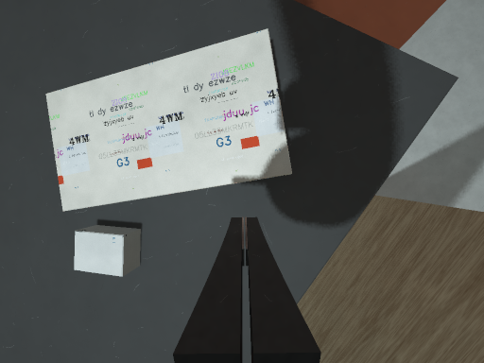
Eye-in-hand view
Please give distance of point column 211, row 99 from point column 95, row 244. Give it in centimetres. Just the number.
18.6
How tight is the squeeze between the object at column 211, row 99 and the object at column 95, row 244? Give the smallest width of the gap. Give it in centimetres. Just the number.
2.2
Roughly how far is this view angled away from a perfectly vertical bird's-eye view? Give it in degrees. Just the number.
10
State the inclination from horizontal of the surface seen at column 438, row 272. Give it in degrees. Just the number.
90
